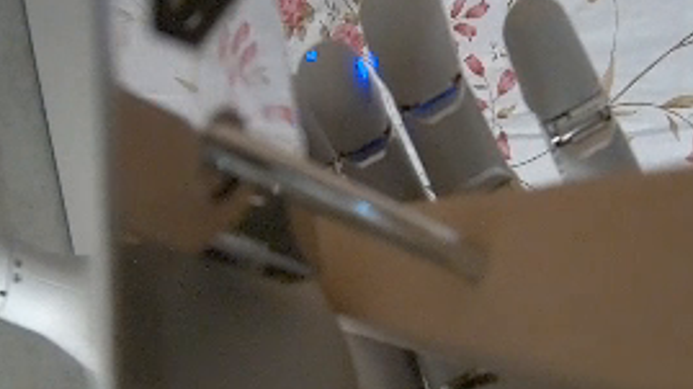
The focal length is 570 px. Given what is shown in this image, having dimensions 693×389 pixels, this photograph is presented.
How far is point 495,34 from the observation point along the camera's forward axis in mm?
529

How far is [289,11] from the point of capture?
2.314 ft

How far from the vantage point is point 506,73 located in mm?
528

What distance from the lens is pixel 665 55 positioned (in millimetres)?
437

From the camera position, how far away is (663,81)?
0.440 meters
